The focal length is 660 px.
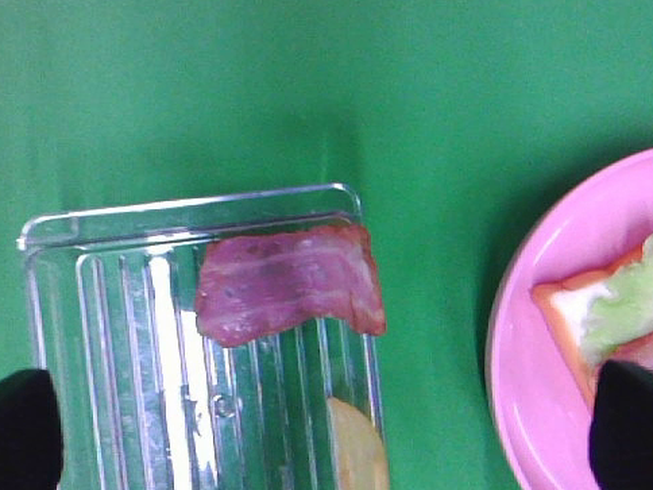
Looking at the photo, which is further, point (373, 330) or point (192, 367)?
point (192, 367)

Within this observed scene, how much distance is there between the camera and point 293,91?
0.32 meters

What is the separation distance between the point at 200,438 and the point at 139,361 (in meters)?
0.05

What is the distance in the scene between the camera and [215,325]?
30.4cm

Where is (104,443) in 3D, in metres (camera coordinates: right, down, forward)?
(-0.102, 0.091, 0.308)

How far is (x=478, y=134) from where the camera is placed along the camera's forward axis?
1.068 ft

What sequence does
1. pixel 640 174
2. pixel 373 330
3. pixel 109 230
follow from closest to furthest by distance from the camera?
pixel 373 330
pixel 109 230
pixel 640 174

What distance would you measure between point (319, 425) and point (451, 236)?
111 mm

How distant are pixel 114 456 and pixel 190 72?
18.1 centimetres

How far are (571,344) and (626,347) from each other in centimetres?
2.3

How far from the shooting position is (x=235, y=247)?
1.007 feet

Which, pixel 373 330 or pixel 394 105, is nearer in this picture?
pixel 373 330

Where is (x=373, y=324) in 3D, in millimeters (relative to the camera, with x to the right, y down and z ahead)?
(17, 29, 242)

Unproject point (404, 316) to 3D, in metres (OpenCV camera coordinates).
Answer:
(0.038, 0.035, 0.324)

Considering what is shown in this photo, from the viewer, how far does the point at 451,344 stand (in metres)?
0.33

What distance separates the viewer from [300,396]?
1.042 ft

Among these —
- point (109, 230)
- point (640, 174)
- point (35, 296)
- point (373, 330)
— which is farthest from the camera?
point (640, 174)

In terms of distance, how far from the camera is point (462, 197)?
325mm

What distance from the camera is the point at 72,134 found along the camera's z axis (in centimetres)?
30.4

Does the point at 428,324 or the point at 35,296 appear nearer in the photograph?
the point at 35,296

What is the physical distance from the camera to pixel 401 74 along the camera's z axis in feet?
1.05

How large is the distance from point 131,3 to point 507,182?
0.646 ft

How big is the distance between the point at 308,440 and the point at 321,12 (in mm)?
203
